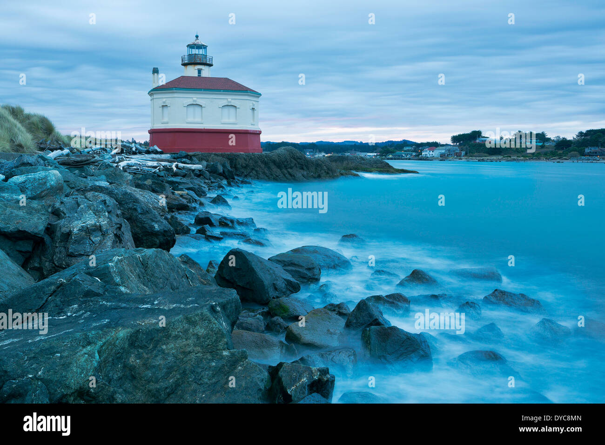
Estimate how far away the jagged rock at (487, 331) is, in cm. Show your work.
Edges: (475, 338), (499, 328)
Real size ≈ 34.1 cm
Apparent size = sqrt((499 - 475)^2 + (338 - 328)^2) = 26 px
Focal length ≈ 440 px
Distance = focal length * real size / apparent size = 440 * 34.1 / 26 = 577.1 cm
